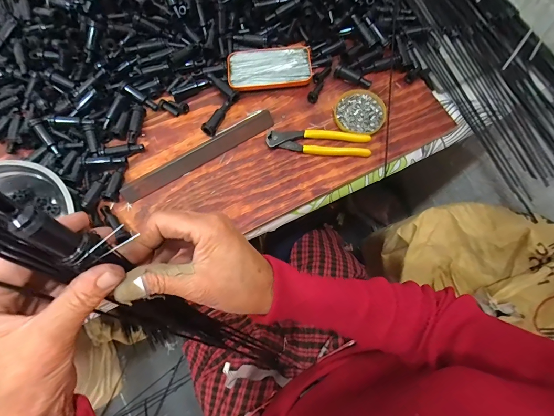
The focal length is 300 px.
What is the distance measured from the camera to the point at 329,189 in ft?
1.564

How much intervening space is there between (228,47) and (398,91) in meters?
0.315

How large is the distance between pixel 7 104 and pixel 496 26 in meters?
0.894

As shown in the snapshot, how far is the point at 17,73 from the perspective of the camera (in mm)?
520

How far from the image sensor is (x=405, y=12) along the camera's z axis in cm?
57.1

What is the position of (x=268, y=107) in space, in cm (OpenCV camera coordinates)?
(-1.5, -17.5, 52.9)

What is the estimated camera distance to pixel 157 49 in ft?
1.746

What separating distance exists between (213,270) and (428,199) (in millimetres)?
1018

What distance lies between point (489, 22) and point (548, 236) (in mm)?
445

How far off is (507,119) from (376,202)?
0.669 m

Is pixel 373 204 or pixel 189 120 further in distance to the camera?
pixel 373 204

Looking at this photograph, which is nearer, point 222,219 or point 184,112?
point 222,219

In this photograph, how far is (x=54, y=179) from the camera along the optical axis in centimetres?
43.2

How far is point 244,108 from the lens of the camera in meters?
0.529

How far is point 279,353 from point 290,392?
0.250 feet

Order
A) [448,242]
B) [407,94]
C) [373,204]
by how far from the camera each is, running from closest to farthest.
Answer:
1. [407,94]
2. [448,242]
3. [373,204]

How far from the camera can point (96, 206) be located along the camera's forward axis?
1.535 feet

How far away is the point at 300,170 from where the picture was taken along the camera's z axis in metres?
0.493

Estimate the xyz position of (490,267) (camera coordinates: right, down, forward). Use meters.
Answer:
(0.463, 0.128, 0.657)

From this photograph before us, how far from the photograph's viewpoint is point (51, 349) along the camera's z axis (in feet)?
0.606

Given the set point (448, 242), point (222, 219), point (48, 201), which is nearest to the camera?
point (222, 219)

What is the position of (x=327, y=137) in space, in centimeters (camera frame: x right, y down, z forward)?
(8.3, -11.4, 49.5)

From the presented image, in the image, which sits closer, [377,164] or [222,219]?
[222,219]
